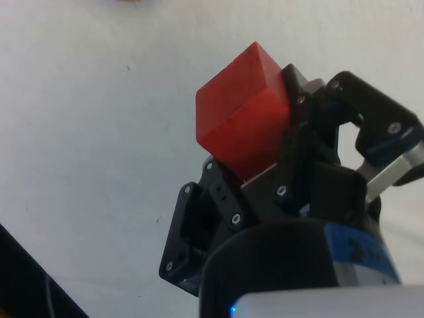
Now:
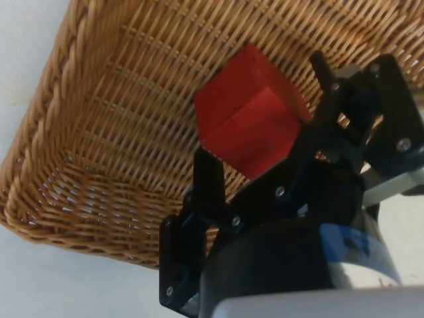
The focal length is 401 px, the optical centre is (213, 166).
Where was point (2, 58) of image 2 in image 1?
out of view
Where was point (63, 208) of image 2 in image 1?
out of view
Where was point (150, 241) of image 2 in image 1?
out of view
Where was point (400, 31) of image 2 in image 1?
out of view
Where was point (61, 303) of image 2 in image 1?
[16, 101]
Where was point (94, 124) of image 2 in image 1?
out of view
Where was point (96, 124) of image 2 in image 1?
out of view
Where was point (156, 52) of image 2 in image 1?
out of view
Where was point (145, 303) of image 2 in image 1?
[95, 107]
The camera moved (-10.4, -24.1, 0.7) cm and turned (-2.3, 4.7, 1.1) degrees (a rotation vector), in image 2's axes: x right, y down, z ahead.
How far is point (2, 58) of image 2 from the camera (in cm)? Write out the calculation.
Same point in image 1: out of view, so can't triangulate
Depth by eye ≈ 25.3 cm
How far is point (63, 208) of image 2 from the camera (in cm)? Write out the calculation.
Same point in image 1: out of view, so can't triangulate
Depth by eye ≈ 28.3 cm
